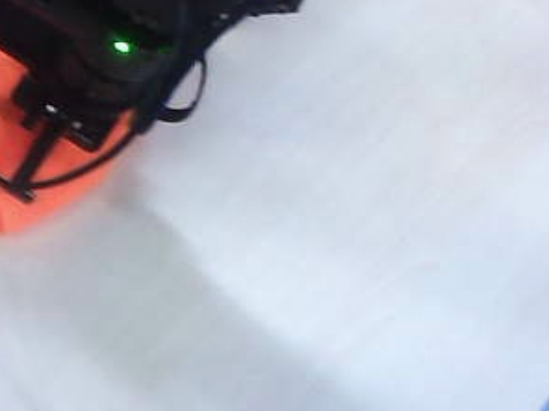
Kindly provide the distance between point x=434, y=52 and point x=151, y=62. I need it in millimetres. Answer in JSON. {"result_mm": 299}
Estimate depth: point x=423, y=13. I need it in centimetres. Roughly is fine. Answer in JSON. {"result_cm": 65}
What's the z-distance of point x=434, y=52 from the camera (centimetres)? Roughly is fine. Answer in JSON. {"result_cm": 63}
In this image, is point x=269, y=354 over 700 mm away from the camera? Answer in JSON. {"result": false}
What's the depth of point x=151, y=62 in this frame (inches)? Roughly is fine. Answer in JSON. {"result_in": 16}
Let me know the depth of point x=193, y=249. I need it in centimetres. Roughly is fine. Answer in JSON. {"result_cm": 53}
